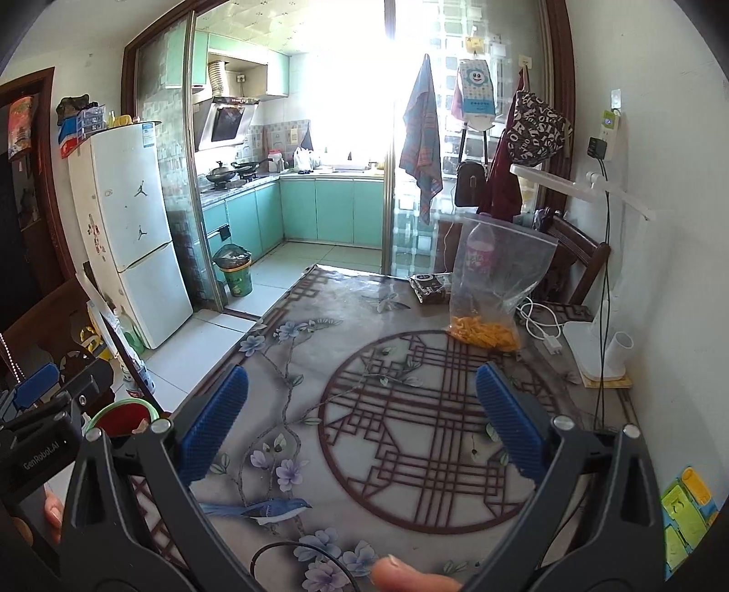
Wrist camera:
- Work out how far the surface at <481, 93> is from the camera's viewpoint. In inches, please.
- Approximately 30.6 inches.
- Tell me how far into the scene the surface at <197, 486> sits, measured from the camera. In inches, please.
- Approximately 10.9 inches.
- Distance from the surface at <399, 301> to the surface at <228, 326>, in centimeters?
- Approximately 150.2 centimeters.
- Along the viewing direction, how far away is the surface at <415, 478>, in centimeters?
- Approximately 31.9 centimeters.
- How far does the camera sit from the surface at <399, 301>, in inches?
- Approximately 28.0 inches.
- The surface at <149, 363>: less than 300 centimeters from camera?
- Yes.
